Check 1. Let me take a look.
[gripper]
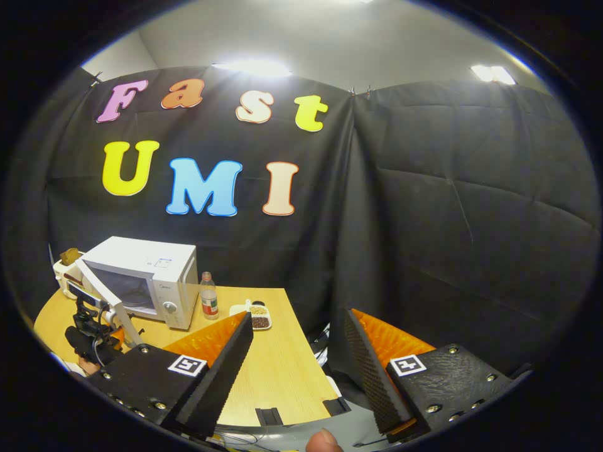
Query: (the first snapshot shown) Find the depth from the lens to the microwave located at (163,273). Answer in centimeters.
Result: 45.5 cm
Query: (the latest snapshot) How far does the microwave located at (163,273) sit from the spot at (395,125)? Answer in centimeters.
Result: 110.9 cm
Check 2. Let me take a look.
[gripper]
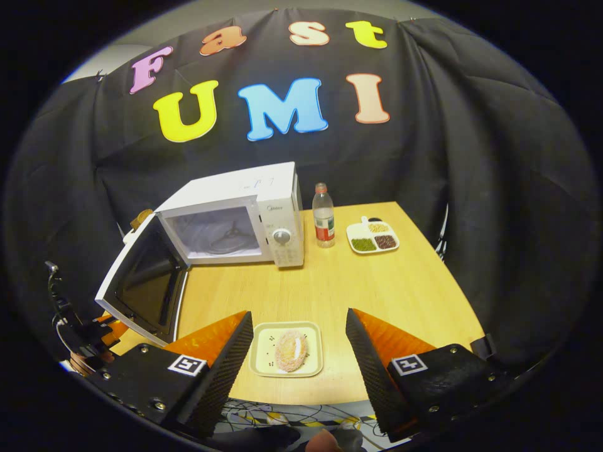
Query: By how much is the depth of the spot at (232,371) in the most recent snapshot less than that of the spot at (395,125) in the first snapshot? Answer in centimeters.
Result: 66.8 cm
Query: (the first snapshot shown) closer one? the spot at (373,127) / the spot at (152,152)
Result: the spot at (152,152)
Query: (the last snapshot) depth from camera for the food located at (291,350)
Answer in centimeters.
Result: 33.5 cm
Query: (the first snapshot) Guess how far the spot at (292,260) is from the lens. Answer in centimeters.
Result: 97.6 cm
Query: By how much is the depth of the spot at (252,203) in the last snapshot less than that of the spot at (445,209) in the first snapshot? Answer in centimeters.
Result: 8.3 cm
